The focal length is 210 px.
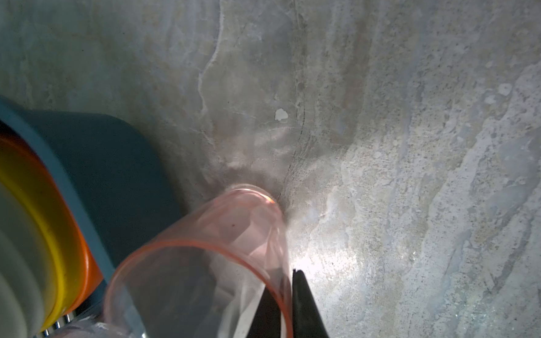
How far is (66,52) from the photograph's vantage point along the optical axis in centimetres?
16.6

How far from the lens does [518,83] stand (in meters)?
0.098

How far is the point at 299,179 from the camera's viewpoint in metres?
0.141

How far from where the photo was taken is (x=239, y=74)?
0.443 ft

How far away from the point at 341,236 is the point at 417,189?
0.056m

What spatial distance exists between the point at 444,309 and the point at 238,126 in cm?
18.5

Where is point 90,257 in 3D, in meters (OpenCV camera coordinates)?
(-0.099, 0.046, 0.123)

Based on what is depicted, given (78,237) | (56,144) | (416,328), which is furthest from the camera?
(416,328)

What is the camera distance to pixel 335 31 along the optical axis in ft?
0.376

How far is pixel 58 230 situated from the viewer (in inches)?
4.32

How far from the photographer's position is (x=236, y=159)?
0.491ft

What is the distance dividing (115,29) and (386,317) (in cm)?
27.5

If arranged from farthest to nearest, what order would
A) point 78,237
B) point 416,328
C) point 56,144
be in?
point 416,328 → point 78,237 → point 56,144

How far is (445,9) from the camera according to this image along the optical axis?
9.9cm

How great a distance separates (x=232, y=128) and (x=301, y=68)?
0.193ft

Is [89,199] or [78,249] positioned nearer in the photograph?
[89,199]

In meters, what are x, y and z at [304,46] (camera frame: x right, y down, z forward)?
(0.021, -0.069, 0.121)

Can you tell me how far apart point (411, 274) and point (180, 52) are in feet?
0.695

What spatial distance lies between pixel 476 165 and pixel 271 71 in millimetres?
132

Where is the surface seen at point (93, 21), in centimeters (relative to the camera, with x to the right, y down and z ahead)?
(-12.5, -9.8, 15.4)

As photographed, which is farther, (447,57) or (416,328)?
(416,328)

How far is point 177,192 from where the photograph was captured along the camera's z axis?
0.554ft

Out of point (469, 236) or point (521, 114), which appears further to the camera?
point (469, 236)
